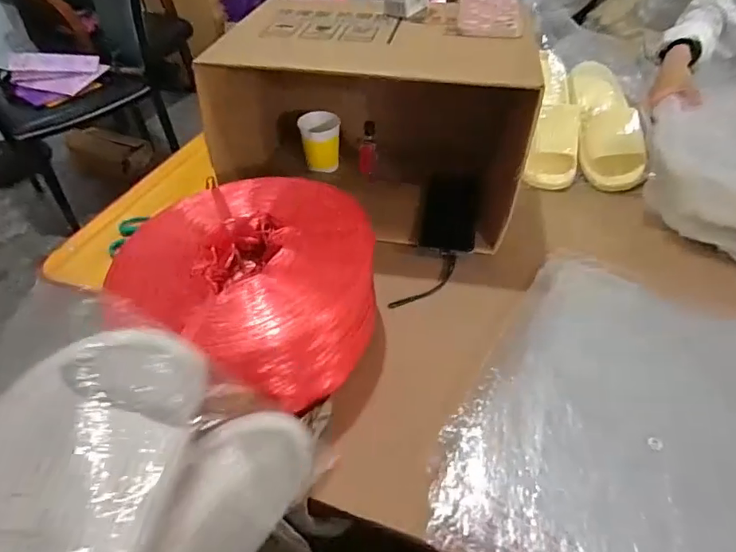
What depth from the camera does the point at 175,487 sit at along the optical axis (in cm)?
33.8

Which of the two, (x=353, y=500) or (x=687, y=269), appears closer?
(x=353, y=500)

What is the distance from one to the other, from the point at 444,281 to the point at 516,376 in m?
0.17

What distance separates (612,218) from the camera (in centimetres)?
74.8

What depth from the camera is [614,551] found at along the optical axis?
0.41 meters

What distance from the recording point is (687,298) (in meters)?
0.65

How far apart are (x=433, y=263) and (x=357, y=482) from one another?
32.2 cm

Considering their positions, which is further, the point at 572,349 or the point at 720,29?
the point at 720,29

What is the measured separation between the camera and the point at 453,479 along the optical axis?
45.6 centimetres

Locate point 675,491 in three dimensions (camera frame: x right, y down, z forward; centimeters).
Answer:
(28.4, 19.9, 45.3)

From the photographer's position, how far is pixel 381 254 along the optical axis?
0.69 meters

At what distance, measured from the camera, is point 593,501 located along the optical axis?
44.1 cm

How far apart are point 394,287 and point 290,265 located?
19.0 centimetres

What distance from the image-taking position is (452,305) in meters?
0.64

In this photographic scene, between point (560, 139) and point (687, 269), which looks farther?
point (560, 139)

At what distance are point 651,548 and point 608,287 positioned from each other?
1.035 feet

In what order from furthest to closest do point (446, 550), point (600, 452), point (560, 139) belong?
point (560, 139) → point (600, 452) → point (446, 550)

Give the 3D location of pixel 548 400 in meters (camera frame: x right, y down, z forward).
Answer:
(0.192, 0.132, 0.520)

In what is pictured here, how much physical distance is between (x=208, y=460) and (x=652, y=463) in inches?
16.15

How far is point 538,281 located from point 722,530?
0.32 m

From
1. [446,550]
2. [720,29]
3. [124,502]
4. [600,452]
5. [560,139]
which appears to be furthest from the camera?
[720,29]

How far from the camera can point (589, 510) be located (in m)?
0.44

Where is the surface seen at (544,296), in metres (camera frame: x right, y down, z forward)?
(0.229, 0.026, 0.632)
